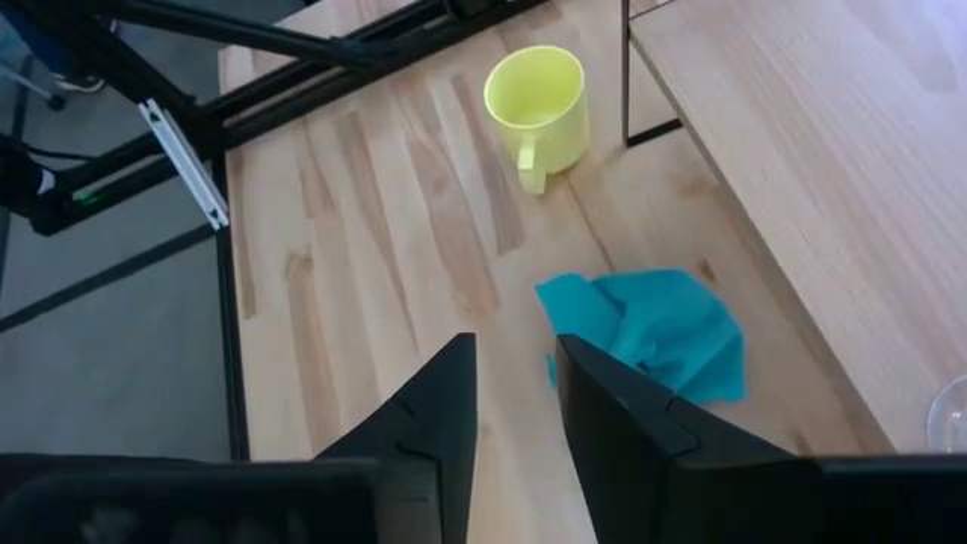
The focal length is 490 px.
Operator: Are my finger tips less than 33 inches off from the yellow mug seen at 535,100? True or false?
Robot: true
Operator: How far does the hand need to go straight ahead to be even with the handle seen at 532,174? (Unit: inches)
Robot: 13.2
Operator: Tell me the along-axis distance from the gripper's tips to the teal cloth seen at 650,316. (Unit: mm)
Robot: 214
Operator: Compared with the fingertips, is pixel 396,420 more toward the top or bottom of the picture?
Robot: bottom
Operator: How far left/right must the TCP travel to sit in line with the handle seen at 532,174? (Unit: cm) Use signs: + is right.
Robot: 3.3
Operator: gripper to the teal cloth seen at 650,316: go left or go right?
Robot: right
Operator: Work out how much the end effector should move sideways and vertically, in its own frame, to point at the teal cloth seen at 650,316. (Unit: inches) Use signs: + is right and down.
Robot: 4.2, 3.8
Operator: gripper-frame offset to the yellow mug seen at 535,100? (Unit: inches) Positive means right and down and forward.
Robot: 1.5, -1.7, 15.2
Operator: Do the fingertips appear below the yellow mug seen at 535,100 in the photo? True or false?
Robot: true
